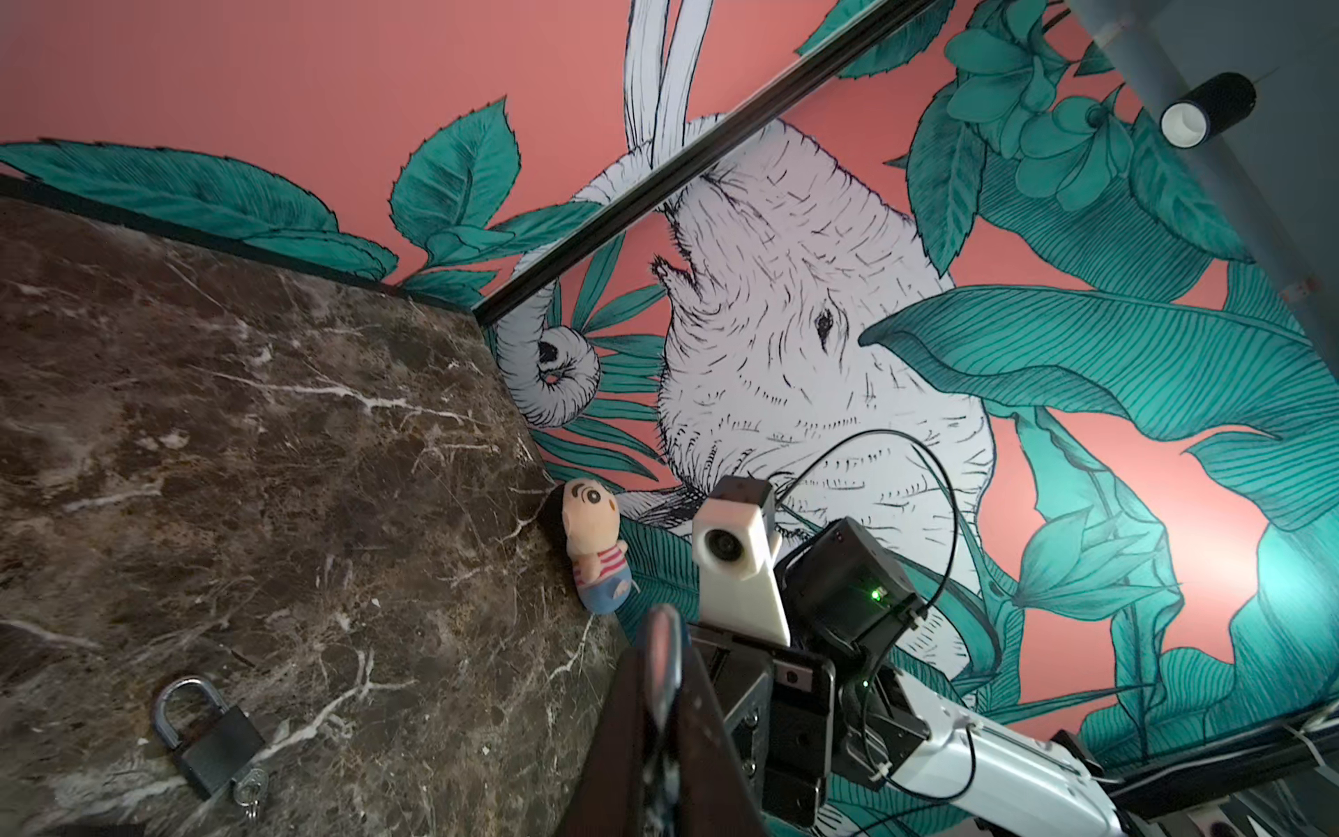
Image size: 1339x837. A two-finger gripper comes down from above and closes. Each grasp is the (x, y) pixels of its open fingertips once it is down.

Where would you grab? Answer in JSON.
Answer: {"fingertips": [[130, 813], [262, 681]]}

